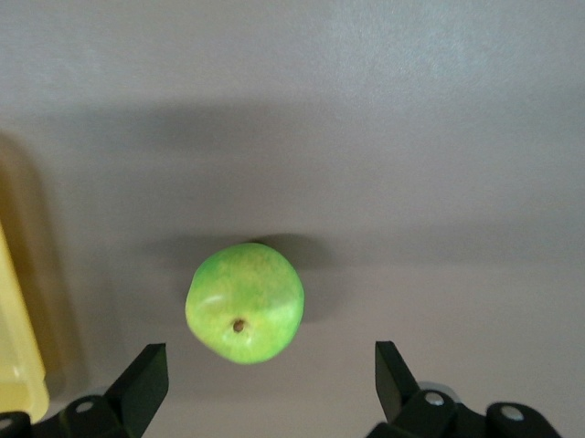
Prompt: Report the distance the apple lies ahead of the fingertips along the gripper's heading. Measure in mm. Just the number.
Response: 55

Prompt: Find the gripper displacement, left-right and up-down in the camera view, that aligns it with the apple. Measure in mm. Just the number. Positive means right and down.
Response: (-20, -1)

